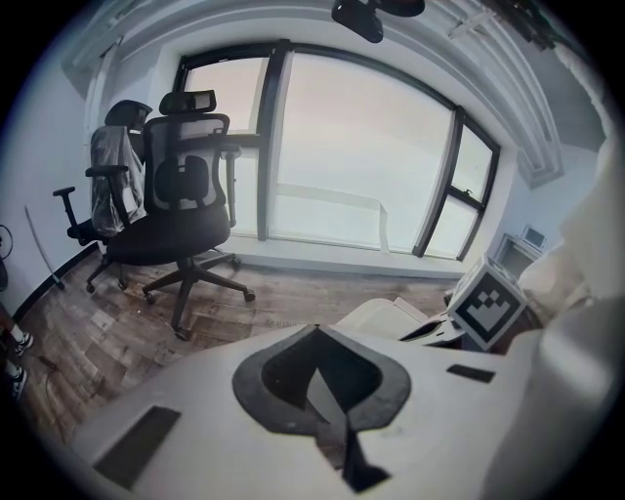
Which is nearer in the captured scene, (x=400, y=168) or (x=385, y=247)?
(x=400, y=168)

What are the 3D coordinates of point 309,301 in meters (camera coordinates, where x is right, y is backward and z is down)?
(-0.030, -0.853, 0.308)

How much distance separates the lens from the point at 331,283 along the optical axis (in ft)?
3.35

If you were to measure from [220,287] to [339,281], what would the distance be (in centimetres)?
81.0

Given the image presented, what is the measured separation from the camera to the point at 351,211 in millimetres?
1289

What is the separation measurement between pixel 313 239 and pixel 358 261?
461 millimetres

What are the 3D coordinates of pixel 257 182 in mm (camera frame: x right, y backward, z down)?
(-440, -1043, -528)

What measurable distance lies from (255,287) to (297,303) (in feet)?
0.94

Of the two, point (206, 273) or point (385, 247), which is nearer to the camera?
point (206, 273)

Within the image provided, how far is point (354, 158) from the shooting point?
3.519ft

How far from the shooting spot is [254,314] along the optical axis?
2.318 ft

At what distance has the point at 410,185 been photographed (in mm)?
1180

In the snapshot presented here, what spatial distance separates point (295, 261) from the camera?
1.09 meters

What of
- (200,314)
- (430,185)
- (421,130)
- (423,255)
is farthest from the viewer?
(423,255)

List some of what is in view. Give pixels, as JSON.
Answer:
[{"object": "big window", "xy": [361, 167]}]

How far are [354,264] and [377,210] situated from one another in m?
0.57

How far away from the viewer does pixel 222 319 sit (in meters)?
0.64

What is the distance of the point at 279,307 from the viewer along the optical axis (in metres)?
0.78
